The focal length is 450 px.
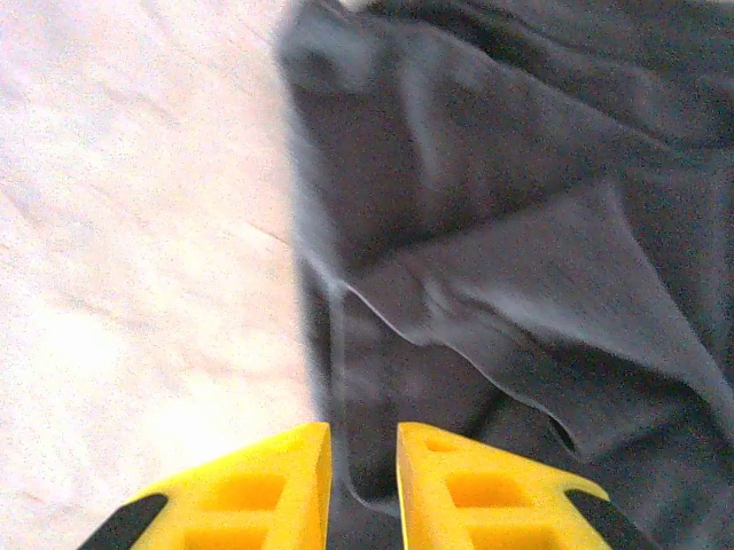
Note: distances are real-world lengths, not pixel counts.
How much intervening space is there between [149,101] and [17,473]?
165 millimetres

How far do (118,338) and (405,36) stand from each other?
160mm

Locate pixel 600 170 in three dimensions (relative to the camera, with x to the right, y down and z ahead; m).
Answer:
(0.094, -0.042, 0.175)

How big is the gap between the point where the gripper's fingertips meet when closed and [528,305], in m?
0.096

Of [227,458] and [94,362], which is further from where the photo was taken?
[94,362]

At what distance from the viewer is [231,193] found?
16.9 cm

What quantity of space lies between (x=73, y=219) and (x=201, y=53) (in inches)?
3.08

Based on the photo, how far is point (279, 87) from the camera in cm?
16.3

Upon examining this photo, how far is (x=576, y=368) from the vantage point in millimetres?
174

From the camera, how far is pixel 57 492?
0.192 meters

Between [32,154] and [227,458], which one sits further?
[32,154]

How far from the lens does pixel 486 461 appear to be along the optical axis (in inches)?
2.84

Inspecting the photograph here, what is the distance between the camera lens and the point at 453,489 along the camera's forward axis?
0.229 feet

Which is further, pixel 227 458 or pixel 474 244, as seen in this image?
pixel 474 244

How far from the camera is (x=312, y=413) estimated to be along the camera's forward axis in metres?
0.190

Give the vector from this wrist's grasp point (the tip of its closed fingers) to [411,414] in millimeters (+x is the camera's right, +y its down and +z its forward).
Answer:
(20, 22, 95)

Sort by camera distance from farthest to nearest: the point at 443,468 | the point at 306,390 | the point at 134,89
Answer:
the point at 306,390 → the point at 134,89 → the point at 443,468

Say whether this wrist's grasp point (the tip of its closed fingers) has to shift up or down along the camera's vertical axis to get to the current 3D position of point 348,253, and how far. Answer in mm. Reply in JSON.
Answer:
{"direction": "up", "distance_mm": 44}

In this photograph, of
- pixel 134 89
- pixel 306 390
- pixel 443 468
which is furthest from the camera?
pixel 306 390

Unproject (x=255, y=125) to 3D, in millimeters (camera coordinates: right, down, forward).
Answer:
(-39, -56, 165)

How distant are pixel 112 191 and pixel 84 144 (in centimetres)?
1.9

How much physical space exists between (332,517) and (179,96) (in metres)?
0.178

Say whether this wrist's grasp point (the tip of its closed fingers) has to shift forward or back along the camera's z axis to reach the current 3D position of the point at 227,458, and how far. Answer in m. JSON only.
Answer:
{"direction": "back", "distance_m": 0.019}

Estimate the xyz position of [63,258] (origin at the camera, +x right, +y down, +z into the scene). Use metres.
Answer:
(-0.114, -0.007, 0.171)

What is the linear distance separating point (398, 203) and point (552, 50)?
79mm

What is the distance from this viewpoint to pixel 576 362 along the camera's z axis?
0.174 m

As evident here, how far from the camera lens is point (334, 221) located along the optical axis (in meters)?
0.174
